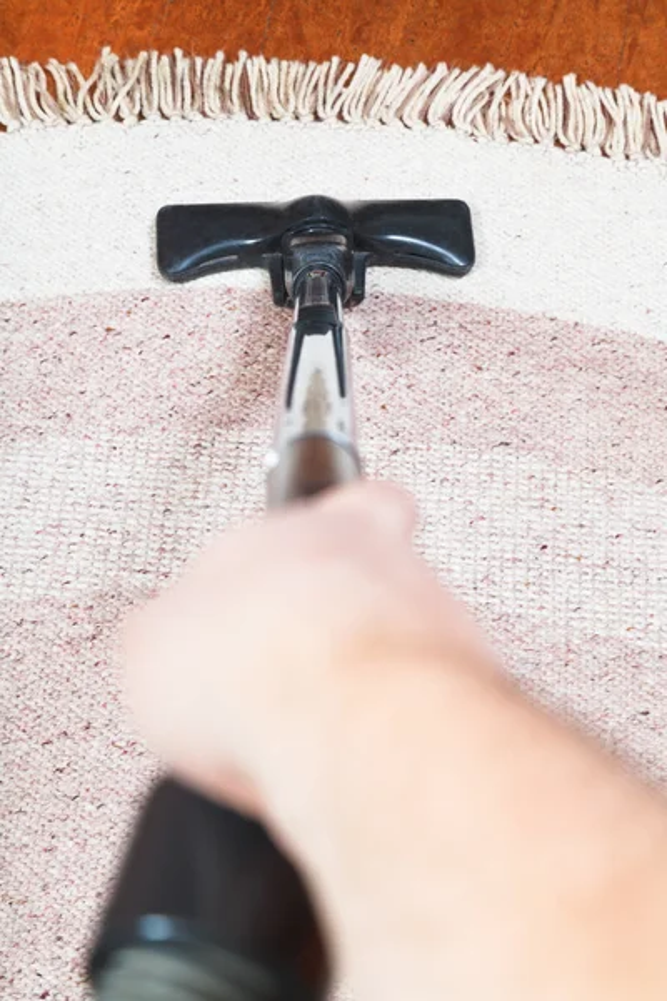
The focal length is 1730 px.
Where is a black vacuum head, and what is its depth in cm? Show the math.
Pixel: (314, 236)
Endpoints: (157, 242), (471, 236)
Size in the image = sqrt((471 - 157)^2 + (242 - 236)^2) = 314 px
Physical size ≈ 27.0 cm
Distance = focal length * physical size / size in the image = 1730 * 27.0 / 314 = 148.8 cm
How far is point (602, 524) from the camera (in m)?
1.421
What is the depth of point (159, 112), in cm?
159.2
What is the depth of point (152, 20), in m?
1.645
